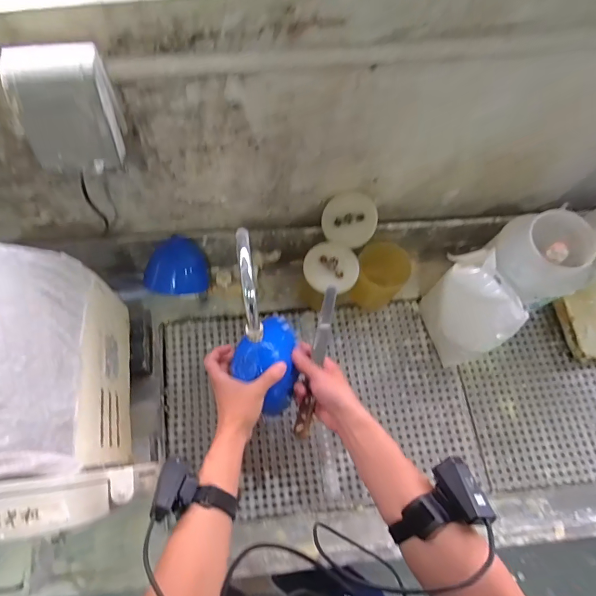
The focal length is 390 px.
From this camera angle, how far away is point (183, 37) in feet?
1.517

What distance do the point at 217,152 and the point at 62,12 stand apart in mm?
256

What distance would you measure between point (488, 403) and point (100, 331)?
0.732 metres

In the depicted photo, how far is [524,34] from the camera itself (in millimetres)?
555

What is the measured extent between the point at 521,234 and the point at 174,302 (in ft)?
2.167

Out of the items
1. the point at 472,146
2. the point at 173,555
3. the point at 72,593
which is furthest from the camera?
the point at 472,146

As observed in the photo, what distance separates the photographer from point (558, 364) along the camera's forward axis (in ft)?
2.817

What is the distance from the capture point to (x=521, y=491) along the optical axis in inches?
29.11

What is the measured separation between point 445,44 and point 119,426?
692mm

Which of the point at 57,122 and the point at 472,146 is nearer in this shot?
the point at 57,122

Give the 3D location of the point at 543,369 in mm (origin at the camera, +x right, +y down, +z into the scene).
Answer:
(503, 154, 851)

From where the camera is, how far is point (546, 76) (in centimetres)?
65.5

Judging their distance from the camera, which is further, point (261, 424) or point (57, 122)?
point (261, 424)

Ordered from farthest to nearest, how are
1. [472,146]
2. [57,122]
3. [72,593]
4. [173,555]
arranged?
[472,146] → [72,593] → [57,122] → [173,555]

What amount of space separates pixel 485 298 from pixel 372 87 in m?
0.368

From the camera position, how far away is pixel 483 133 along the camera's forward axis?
0.743 m

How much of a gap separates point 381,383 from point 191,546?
1.678ft

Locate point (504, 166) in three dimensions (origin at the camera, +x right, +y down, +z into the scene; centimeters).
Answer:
(39.3, -24.8, 81.9)

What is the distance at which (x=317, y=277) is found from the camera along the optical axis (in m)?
0.742

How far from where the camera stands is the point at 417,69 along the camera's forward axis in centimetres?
56.3

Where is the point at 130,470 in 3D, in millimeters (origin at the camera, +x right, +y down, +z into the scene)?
(-202, 208, 428)

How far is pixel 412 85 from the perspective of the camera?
1.923 ft

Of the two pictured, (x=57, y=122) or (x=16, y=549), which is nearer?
(x=57, y=122)
